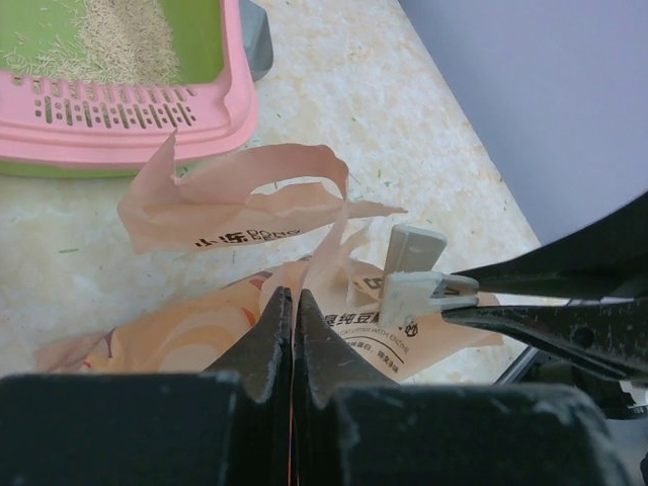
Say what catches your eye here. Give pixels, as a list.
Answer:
- bag (232, 208)

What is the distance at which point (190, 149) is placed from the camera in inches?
14.24

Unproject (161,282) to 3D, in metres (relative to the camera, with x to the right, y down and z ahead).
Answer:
(-0.149, 0.037, 0.391)

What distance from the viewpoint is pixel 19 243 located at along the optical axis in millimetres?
333

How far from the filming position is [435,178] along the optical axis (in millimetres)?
711

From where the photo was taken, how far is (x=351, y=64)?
69.9 centimetres

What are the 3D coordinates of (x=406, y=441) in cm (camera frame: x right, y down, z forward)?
(0.6, 1.4, 3.1)

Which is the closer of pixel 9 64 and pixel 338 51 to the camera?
pixel 9 64

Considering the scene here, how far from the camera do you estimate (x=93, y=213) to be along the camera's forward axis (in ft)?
1.237

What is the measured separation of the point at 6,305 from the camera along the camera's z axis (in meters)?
0.313

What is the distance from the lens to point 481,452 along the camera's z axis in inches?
1.24

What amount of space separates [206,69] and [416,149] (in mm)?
381

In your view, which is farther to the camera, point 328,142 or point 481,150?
point 481,150

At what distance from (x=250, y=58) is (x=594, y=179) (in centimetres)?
64.4

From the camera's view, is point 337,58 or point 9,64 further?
point 337,58

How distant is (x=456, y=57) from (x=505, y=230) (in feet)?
1.262

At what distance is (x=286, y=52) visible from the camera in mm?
617

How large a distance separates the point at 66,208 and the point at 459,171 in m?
0.609
